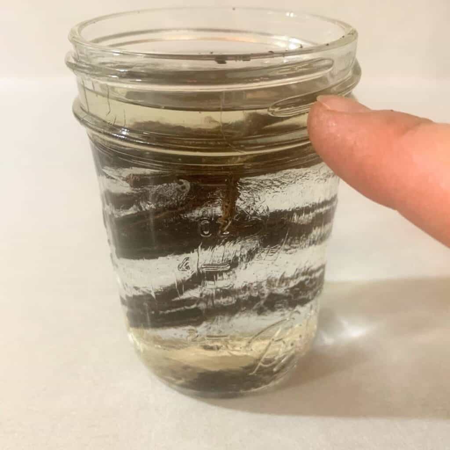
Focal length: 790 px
| 3D distance between point (48, 24) and point (381, 290) | 0.16 meters |
| 3D dist the mason jar at (214, 183) to point (372, 365) | 0.07 meters |
| distance camera to the embossed measurement mark at (216, 267) | 0.18 meters |
| the jar rim camera range | 0.16 meters |
| point (48, 24) compared to the jar bottom, nearer | the jar bottom |
| sensor-to-mason jar at (214, 183) distance | 0.17 meters |
| point (448, 357) depth from viewpoint | 0.21 meters |
| viewer distance to point (381, 290) | 0.24 meters |
